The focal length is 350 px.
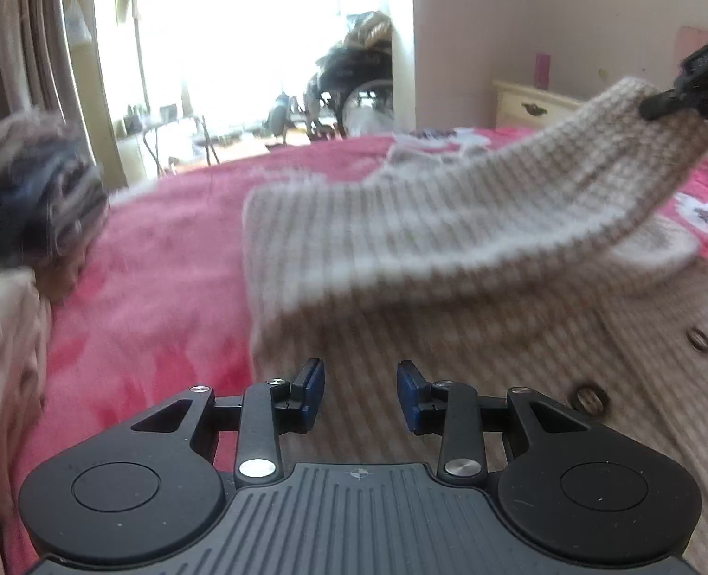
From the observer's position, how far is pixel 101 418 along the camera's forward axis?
0.175m

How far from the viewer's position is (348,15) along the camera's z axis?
1.672 metres

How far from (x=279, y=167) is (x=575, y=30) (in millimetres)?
1743

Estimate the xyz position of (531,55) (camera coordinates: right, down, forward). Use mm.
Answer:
(895, -1182, 1311)

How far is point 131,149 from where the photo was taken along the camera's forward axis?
1.599 metres

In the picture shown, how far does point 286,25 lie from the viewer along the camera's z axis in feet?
7.602

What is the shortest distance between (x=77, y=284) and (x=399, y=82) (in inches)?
67.50

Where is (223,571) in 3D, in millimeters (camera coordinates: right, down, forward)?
(-19, 41, 35)

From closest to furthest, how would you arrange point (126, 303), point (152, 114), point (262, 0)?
point (126, 303), point (152, 114), point (262, 0)

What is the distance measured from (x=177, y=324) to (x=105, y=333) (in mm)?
76

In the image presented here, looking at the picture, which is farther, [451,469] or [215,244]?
[215,244]

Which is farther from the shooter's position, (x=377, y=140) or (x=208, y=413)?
(x=377, y=140)

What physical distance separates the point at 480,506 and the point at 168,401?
80mm

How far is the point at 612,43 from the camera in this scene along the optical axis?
0.957 meters

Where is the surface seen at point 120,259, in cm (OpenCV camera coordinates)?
(-26.6, -3.2, 33.4)

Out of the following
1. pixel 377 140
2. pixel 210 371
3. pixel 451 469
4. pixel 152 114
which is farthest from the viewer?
pixel 152 114

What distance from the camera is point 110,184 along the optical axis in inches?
57.75

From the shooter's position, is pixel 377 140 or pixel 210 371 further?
pixel 377 140

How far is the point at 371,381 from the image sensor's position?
0.179 m

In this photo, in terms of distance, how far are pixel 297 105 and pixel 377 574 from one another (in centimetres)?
237.0

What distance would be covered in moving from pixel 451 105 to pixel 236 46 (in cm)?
206.7

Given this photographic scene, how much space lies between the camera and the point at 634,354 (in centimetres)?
16.6

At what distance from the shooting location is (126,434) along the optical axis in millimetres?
63
